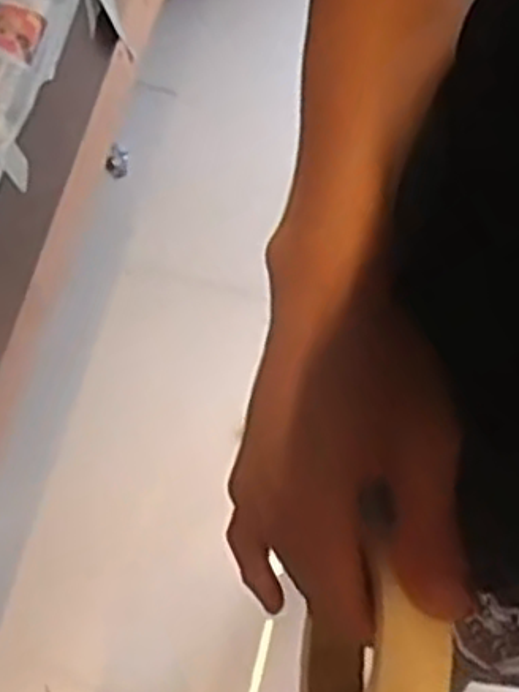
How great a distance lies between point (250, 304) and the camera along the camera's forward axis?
5.342 ft

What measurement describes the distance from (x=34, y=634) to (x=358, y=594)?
43.71 inches

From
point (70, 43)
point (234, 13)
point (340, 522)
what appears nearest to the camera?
point (340, 522)

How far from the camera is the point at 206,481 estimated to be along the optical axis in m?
1.520

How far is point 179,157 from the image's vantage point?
154.1 cm

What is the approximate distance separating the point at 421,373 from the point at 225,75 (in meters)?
1.287

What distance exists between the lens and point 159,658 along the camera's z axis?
4.680 feet

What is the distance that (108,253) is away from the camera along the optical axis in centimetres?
146.9

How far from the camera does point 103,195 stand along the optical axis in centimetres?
142.3

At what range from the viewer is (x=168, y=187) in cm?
153.1

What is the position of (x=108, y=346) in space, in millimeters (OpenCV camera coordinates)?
(-231, 0, 1493)

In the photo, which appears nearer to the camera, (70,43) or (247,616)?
(70,43)

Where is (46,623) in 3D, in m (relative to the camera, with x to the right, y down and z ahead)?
(-0.293, 0.378, 1.379)

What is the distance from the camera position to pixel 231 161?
63.05 inches

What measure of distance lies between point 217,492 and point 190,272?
13.62 inches

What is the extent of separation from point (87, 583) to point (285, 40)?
937 millimetres

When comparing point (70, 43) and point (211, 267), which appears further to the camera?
point (211, 267)

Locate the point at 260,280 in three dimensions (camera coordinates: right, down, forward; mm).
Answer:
(1, -112, 1650)

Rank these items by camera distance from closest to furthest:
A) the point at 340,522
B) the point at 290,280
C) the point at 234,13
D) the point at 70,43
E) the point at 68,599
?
the point at 340,522
the point at 290,280
the point at 70,43
the point at 68,599
the point at 234,13

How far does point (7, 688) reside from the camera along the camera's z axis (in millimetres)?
1347

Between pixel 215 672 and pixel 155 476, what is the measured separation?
287mm

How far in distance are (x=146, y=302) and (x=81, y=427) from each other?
0.722 feet
